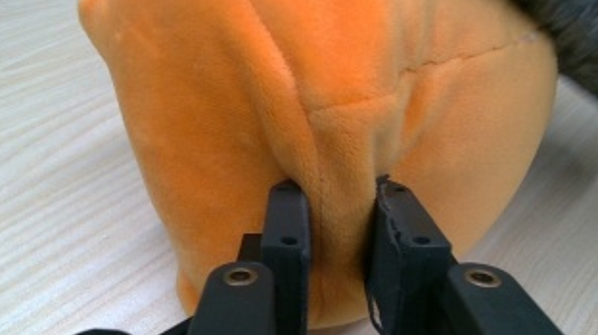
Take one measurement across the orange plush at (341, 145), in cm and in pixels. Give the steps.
Actual size ≈ 10.9 cm
Endpoints: (133, 145), (537, 145)
Size in pixels = 537 − 133 = 404 px
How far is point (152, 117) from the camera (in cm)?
9.3
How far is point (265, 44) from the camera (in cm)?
9.4
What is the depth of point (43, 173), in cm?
18.1
